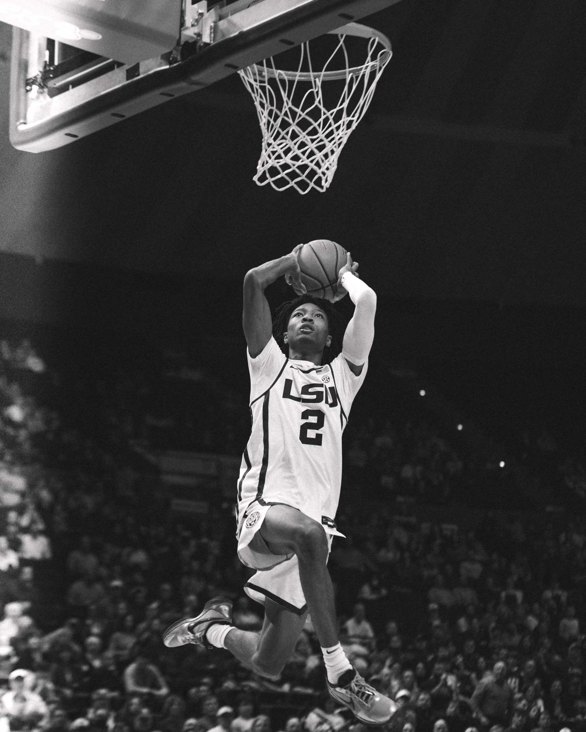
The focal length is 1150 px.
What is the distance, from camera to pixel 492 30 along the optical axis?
15398 mm

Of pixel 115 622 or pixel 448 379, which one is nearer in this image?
pixel 115 622

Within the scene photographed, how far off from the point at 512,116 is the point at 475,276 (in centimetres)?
255

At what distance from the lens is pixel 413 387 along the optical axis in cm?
1895

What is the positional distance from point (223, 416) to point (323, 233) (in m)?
3.16

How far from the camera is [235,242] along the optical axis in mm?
17000

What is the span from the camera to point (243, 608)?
12906 millimetres

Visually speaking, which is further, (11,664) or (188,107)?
(188,107)

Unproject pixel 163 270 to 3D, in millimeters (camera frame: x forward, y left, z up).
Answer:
(17516, 1981, 1457)

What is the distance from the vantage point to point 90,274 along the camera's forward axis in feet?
57.0

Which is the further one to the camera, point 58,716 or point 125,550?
point 125,550

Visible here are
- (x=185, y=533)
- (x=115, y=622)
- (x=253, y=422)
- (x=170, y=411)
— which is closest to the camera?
(x=253, y=422)

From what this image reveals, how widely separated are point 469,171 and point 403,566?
569 cm

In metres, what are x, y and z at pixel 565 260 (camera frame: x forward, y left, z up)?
(17.45, -4.14, 1.60)

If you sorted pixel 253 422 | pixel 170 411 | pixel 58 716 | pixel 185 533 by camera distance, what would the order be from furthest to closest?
pixel 170 411 > pixel 185 533 > pixel 58 716 > pixel 253 422

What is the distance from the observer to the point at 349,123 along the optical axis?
15.9 m

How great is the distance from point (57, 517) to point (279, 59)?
20.0 feet

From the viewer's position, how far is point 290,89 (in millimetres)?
15430

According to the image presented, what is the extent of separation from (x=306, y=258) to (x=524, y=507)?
12.4 metres

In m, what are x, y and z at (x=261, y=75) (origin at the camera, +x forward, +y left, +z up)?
(7.38, 0.20, 1.87)

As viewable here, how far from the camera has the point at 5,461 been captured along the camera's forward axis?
14266 mm

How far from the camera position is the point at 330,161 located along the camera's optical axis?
21.1 ft

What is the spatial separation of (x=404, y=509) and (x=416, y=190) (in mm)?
4650
